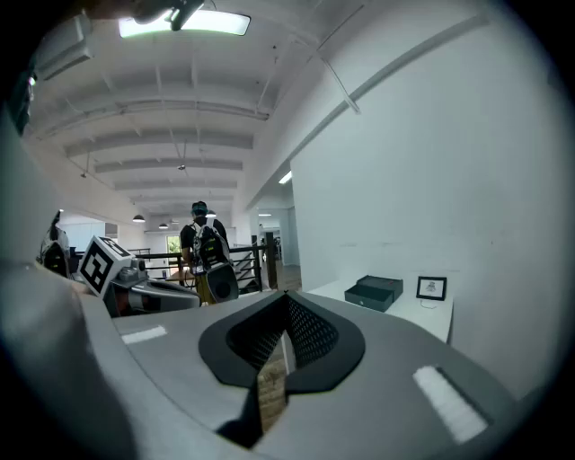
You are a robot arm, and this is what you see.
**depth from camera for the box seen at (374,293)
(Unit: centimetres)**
61.8

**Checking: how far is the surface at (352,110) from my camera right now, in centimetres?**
78.1

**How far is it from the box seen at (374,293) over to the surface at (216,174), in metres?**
5.204

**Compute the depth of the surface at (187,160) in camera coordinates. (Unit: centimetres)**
318.2

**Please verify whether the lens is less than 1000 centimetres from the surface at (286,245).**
Yes

